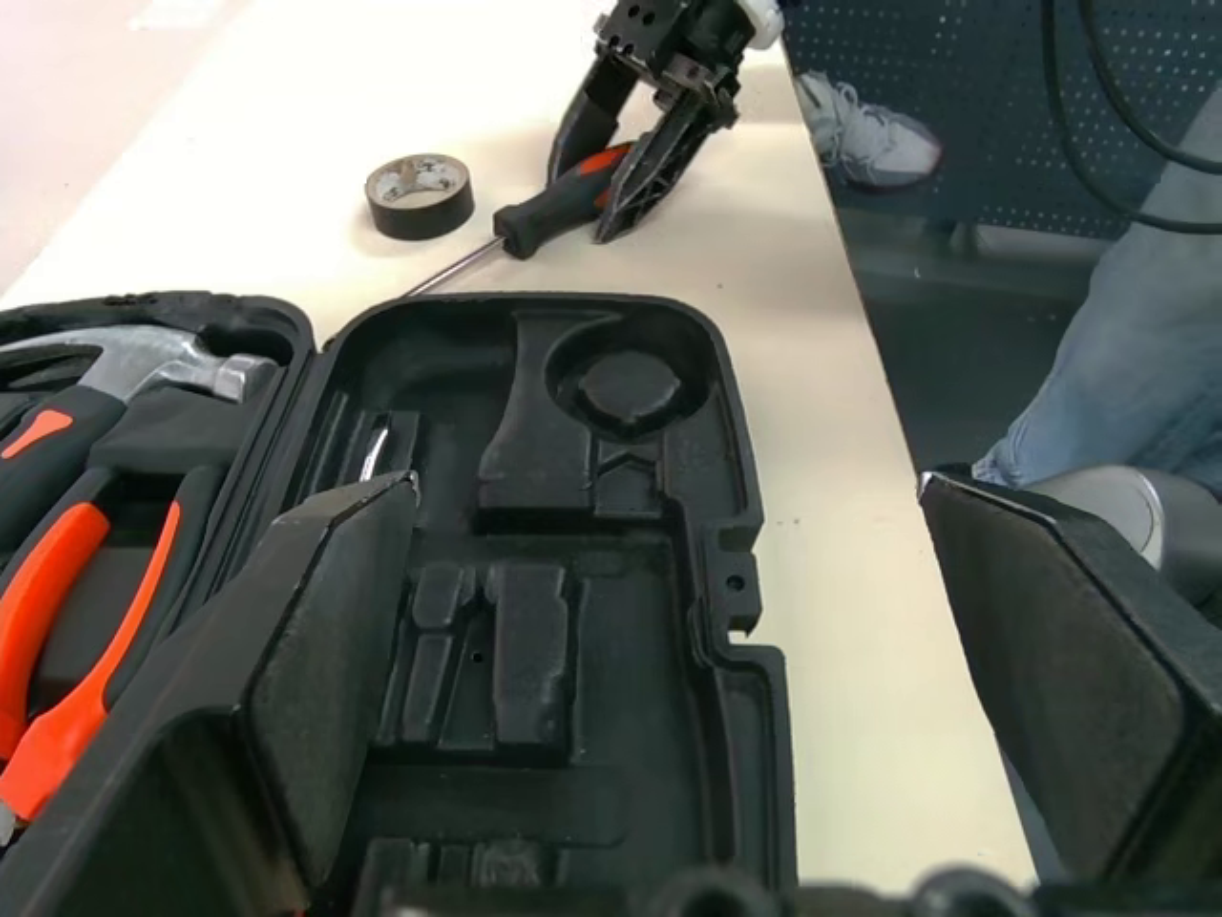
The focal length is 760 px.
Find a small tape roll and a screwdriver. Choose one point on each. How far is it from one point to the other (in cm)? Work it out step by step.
Small tape roll: at (417, 195), depth ≈ 34.4 cm
Screwdriver: at (569, 201), depth ≈ 34.1 cm
Difference across the image ≈ 7.0 cm
Depth difference = 34.4 - 34.1 = 0.3 cm
Total distance = √(difference across the image² + depth difference²) = √(7.0² + 0.3²) = 7.0 cm
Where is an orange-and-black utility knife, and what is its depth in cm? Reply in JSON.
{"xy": [41, 749], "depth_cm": 17.2}
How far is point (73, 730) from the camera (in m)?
0.175
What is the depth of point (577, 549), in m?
0.230
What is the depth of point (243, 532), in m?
0.212
